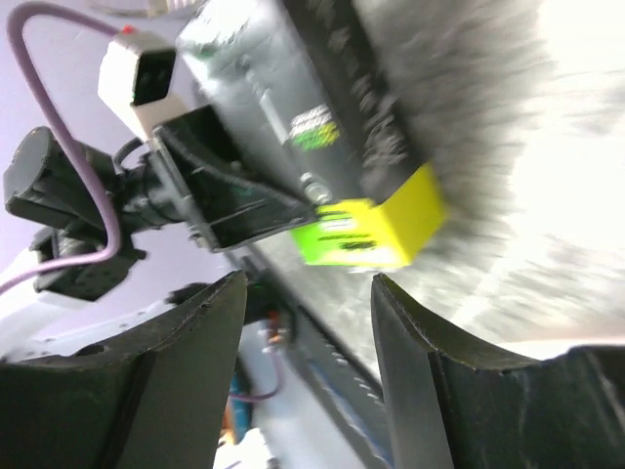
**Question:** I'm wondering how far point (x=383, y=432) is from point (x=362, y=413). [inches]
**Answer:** Approximately 1.4 inches

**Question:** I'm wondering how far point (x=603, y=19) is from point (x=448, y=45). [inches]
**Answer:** Approximately 3.2 inches

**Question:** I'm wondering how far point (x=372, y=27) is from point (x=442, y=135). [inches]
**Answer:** Approximately 4.0 inches

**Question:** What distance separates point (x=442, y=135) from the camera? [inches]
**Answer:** Approximately 9.6 inches

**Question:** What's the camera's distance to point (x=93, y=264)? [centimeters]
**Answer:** Approximately 33.5 centimeters

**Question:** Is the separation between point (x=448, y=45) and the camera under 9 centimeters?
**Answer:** Nope

